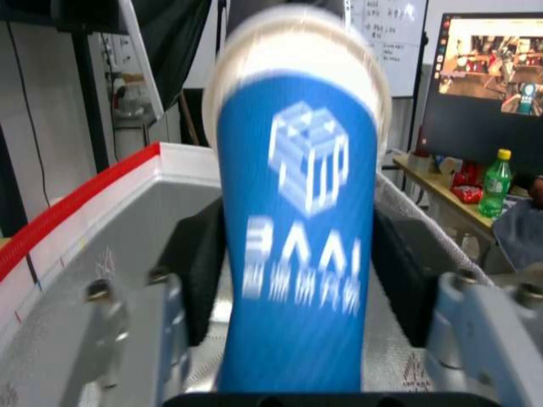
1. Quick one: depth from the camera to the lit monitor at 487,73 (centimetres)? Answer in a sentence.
That's 82.3cm.
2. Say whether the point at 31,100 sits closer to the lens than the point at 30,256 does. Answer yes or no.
no
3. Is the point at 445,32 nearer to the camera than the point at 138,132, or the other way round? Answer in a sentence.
It looks like the point at 445,32 is nearer.
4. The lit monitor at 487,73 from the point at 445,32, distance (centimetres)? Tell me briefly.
Somewhere around 15.5cm.
